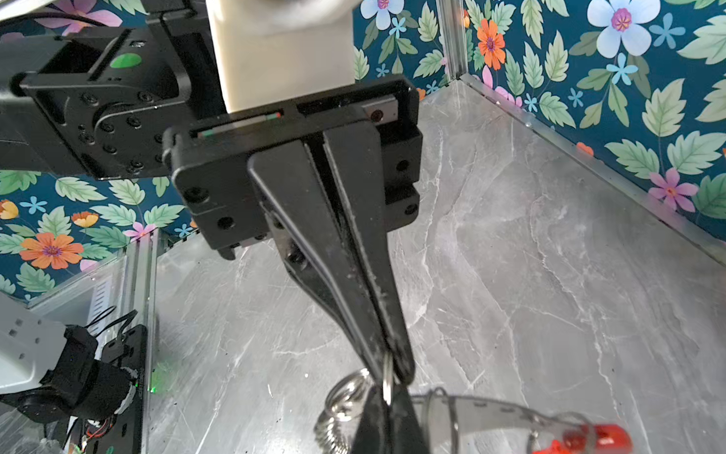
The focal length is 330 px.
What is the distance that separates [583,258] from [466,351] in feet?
0.601

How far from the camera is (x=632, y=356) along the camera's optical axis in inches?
13.03

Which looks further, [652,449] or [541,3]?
[541,3]

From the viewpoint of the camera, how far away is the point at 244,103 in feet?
0.396

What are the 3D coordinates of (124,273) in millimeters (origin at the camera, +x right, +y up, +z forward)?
(-456, -83, 683)

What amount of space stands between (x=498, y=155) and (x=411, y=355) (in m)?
0.509

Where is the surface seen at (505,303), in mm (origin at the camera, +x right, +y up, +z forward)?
(178, -88, 405)

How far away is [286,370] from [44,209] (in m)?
0.545

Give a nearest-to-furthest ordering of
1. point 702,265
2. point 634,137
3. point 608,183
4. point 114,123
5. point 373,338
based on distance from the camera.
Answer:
point 373,338, point 114,123, point 702,265, point 634,137, point 608,183

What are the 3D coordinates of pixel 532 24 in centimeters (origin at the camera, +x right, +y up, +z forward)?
(26.3, 29.4, 48.4)

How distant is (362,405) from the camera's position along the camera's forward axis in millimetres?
84

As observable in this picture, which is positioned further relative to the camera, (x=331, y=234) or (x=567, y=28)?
(x=567, y=28)

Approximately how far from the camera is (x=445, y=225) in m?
0.498

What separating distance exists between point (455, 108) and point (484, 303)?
1.271 feet

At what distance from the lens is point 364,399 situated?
87 mm

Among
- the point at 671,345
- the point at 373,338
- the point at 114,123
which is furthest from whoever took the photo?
the point at 671,345

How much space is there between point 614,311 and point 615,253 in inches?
2.83

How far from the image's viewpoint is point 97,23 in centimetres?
49.9

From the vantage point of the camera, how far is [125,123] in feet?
0.566

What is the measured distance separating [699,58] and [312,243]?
443mm

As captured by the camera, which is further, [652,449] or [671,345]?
[671,345]

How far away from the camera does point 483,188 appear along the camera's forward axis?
20.15 inches

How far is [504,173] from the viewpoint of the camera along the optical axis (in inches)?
20.23
